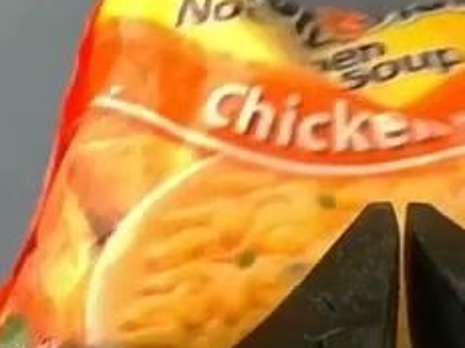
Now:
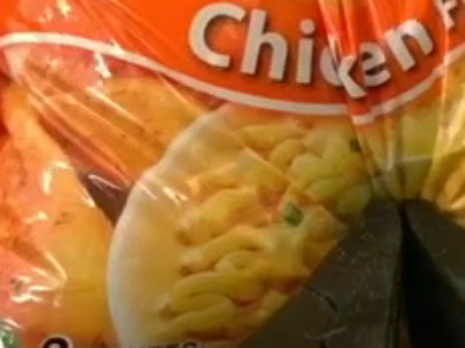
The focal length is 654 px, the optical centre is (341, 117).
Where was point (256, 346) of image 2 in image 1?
on the gripper
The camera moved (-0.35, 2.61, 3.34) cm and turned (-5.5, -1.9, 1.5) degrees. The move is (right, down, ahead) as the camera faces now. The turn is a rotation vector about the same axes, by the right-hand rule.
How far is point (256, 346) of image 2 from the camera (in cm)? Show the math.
Same point in image 1: it moves with the camera, so can't triangulate
Depth ≈ 6.1 cm
